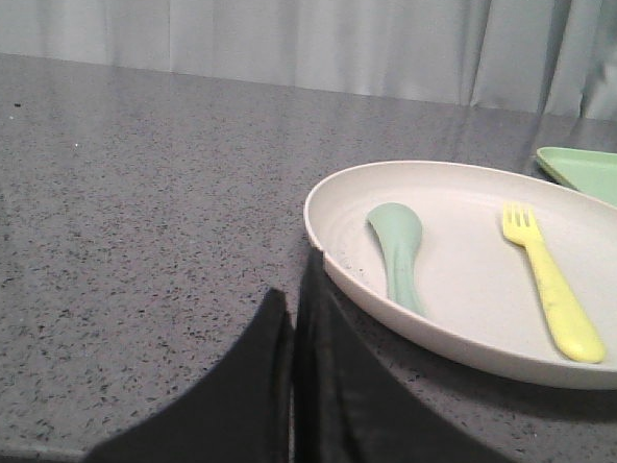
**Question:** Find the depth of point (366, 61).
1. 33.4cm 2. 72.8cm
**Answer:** 2

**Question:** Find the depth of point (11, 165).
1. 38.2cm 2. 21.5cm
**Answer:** 1

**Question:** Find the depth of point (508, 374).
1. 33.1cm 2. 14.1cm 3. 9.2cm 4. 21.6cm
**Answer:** 4

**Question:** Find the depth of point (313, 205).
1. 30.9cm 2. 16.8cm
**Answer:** 1

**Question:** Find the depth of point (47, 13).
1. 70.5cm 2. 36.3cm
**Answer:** 1

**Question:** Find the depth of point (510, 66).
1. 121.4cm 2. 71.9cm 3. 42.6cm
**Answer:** 2

